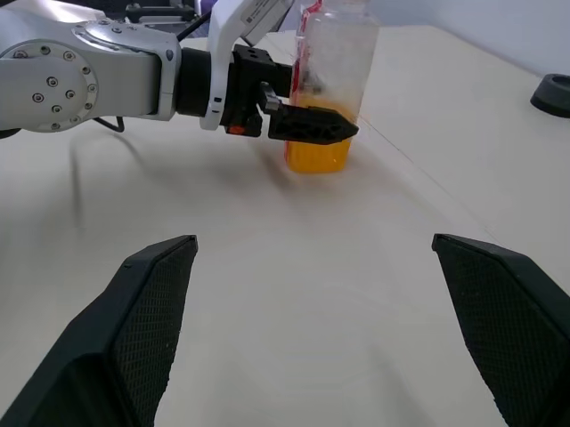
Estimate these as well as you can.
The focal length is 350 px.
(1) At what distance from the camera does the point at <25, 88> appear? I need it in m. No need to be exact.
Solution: 0.20m.
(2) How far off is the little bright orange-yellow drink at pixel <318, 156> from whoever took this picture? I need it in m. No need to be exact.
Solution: 0.32m.
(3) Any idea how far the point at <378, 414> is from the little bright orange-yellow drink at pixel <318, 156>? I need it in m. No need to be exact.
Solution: 0.21m.
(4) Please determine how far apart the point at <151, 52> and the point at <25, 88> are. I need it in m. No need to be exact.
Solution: 0.08m.
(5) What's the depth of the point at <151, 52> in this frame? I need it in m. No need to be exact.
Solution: 0.24m.
